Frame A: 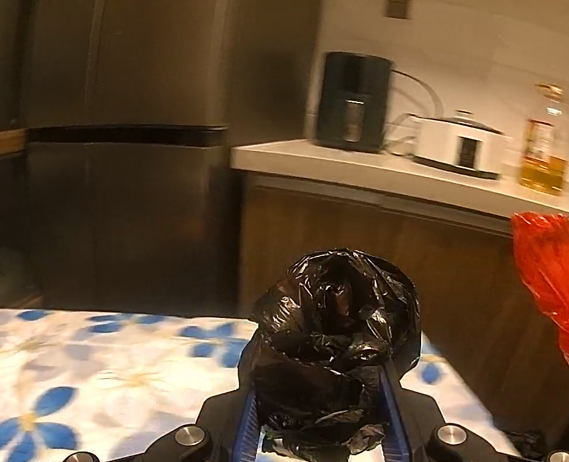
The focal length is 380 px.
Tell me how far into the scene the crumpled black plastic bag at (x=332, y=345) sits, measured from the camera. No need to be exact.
approx. 11 cm

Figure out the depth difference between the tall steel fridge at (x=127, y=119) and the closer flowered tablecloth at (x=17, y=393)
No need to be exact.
approx. 54 cm

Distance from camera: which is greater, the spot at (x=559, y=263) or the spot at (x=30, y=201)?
the spot at (x=30, y=201)

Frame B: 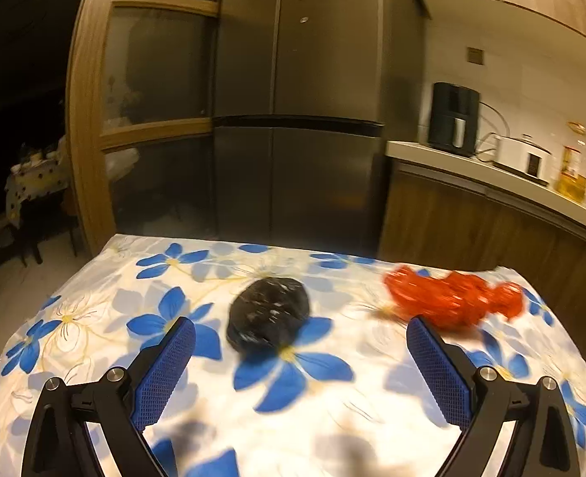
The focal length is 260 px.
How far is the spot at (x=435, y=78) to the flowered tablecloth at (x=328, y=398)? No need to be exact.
approx. 140 cm

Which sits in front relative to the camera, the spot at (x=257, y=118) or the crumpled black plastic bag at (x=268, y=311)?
the crumpled black plastic bag at (x=268, y=311)

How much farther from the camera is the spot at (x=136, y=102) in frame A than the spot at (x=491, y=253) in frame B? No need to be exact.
14 cm

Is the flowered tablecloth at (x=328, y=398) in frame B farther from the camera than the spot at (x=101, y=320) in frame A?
no

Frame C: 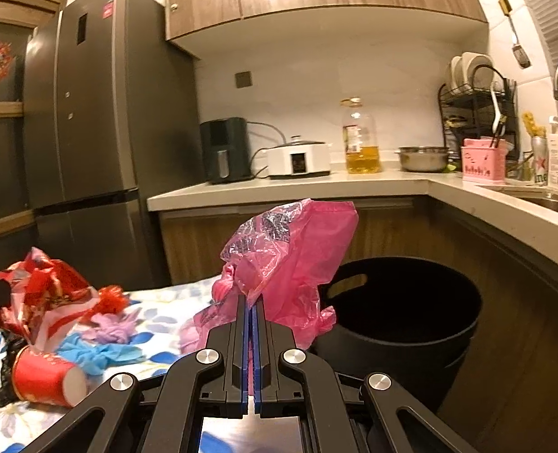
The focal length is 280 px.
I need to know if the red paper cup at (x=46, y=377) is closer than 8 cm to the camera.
no

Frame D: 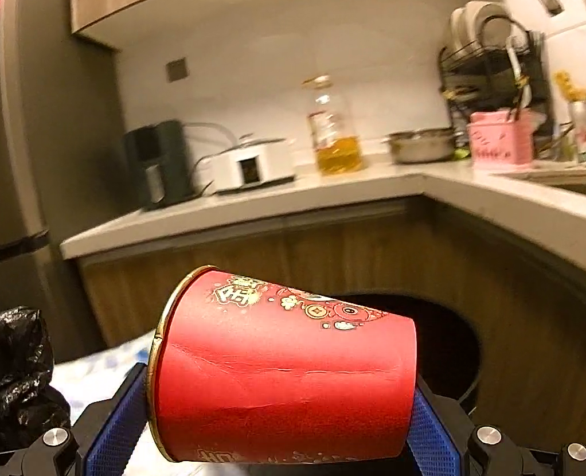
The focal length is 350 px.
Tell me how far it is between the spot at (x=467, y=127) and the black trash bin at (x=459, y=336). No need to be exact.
approx. 124 cm

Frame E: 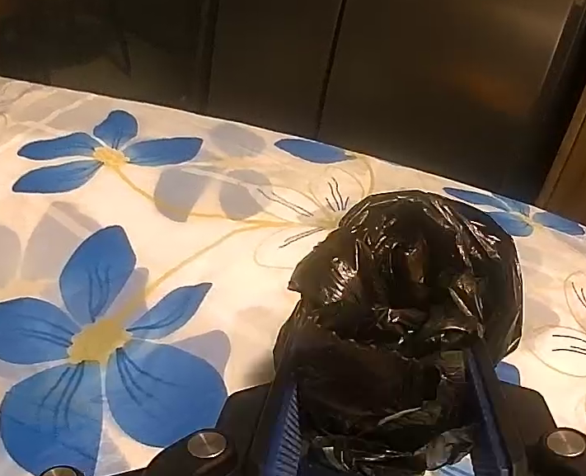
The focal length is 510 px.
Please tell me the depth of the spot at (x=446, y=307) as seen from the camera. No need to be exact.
approx. 11 cm

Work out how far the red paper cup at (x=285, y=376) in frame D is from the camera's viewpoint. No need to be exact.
approx. 9 cm

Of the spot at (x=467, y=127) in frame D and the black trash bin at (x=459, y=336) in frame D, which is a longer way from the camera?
the spot at (x=467, y=127) in frame D

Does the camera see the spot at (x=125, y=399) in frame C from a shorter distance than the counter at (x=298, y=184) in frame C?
yes

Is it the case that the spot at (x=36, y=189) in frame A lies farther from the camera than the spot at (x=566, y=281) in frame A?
yes

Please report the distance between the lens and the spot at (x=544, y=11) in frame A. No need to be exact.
approx. 96 cm

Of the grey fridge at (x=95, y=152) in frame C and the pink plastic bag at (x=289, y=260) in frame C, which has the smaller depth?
the pink plastic bag

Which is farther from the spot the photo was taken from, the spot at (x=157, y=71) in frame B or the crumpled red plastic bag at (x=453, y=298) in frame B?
the spot at (x=157, y=71) in frame B

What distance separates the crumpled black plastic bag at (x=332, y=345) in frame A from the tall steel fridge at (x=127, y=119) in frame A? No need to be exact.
approx. 85 cm

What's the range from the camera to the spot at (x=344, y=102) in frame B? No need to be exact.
approx. 65 cm

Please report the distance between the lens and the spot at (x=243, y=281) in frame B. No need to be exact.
approx. 30 cm

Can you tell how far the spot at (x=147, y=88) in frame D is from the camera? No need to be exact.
approx. 129 cm

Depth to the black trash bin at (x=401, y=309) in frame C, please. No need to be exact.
approx. 41 cm

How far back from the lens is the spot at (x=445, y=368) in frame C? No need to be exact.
approx. 22 cm

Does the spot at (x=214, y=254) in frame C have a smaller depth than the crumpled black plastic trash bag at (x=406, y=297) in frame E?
no

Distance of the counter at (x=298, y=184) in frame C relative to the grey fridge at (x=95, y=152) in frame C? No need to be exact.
approx. 73 cm

